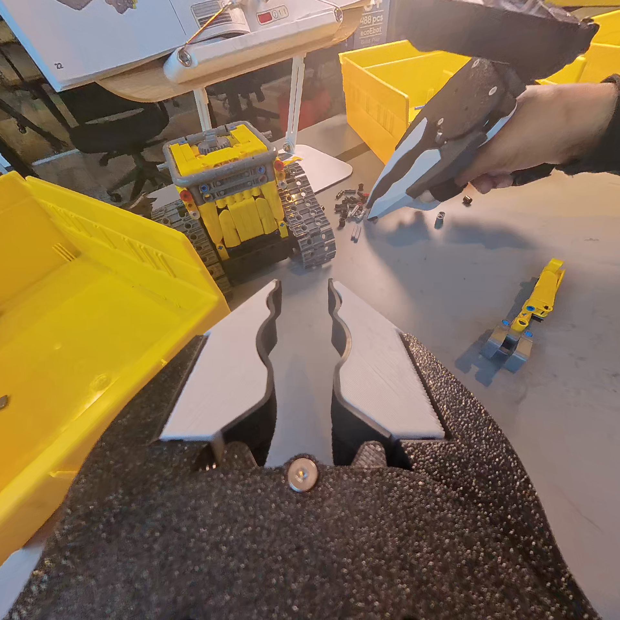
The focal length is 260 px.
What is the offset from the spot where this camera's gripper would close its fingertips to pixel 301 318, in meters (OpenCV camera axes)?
(-0.009, 0.023, 0.096)

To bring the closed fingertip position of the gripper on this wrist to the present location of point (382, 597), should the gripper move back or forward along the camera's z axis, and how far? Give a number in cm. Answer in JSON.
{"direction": "back", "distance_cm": 11.4}

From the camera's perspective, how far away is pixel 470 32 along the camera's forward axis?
167 millimetres

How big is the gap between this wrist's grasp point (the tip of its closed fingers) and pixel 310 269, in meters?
0.138

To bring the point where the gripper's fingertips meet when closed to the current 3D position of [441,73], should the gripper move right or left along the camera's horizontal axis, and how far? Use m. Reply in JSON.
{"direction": "right", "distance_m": 0.250}

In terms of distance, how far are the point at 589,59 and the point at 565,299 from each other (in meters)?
0.356

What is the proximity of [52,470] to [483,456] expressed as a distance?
207 millimetres

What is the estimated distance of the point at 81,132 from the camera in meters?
1.454

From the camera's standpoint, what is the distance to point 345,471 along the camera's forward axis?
0.053m

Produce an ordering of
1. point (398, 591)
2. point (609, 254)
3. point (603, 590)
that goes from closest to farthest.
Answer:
point (398, 591), point (603, 590), point (609, 254)

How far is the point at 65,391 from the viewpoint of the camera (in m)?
0.225

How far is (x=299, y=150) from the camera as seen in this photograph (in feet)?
1.538

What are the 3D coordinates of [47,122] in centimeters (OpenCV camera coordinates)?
(-277.6, -198.7, 275.2)

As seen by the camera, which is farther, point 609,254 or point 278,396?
point 609,254

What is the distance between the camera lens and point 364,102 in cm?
40.7

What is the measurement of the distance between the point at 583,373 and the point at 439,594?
0.236m

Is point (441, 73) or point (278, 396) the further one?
point (441, 73)

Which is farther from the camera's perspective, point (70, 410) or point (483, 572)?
point (70, 410)

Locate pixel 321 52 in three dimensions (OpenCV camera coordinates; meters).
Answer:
(0.031, -0.710, 0.717)

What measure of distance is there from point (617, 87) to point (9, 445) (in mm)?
533

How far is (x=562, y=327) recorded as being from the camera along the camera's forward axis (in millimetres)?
213

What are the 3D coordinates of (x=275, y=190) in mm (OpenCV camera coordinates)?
(-31, -107, 233)

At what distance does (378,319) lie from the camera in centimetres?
10.4

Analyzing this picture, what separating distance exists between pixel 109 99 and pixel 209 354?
231.2cm

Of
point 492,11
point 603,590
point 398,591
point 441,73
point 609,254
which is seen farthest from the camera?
point 441,73

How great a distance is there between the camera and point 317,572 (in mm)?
40

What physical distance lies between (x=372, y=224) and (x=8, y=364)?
40.5cm
